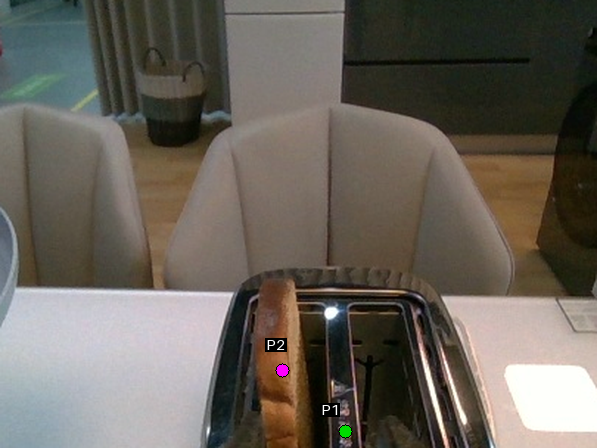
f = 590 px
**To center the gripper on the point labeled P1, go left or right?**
right

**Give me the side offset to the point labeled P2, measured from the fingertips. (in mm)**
3 left

